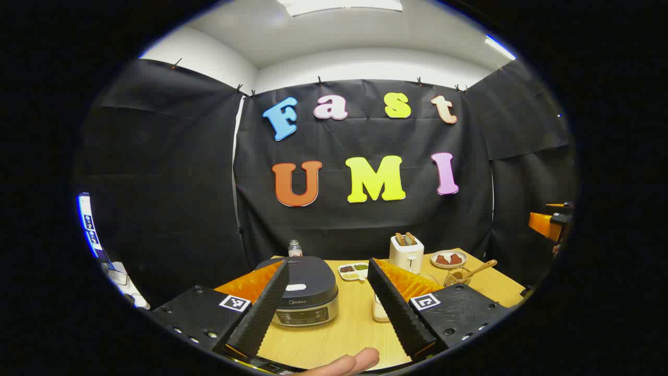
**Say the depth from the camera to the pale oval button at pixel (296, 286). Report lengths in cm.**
about 29.4 cm

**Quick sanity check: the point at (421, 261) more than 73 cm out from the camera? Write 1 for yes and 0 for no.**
0

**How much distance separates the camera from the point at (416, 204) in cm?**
about 84.9 cm

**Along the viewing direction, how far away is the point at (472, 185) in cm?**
about 75.4 cm

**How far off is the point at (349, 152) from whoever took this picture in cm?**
about 92.4 cm

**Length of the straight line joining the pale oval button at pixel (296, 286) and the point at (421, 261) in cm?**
about 47.6 cm

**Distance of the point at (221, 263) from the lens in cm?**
about 77.3 cm

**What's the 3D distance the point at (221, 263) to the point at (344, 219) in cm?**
about 84.3 cm

